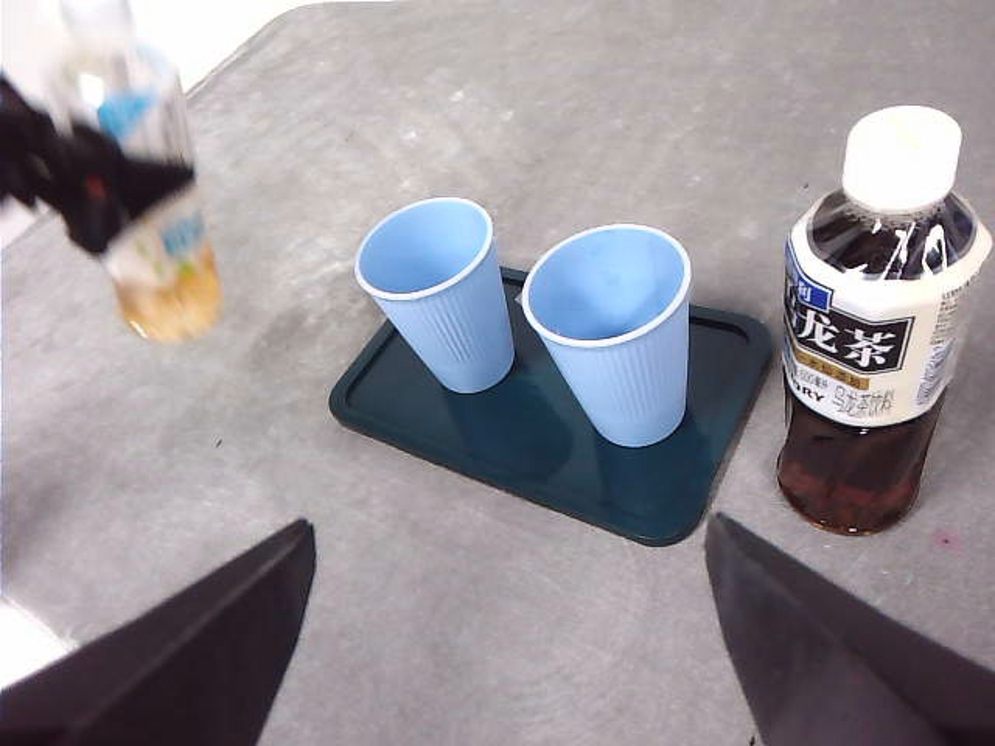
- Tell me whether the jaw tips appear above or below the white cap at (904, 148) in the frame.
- In the frame, the jaw tips are below the white cap at (904, 148).
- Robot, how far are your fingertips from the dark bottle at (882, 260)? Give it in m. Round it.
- Distance is 0.16 m.
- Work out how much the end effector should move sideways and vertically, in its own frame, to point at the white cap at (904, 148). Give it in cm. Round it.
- Go 11 cm right and 6 cm up.
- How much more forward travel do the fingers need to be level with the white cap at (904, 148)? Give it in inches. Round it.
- Looks like 4 in.
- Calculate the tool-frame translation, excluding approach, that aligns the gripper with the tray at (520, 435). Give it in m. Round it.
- Shift 0.01 m right and 0.12 m down.
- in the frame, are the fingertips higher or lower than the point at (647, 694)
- In the frame, the fingertips appear higher than the point at (647, 694).
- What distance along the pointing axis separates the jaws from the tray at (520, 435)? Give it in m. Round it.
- Roughly 0.28 m ahead of the tips.
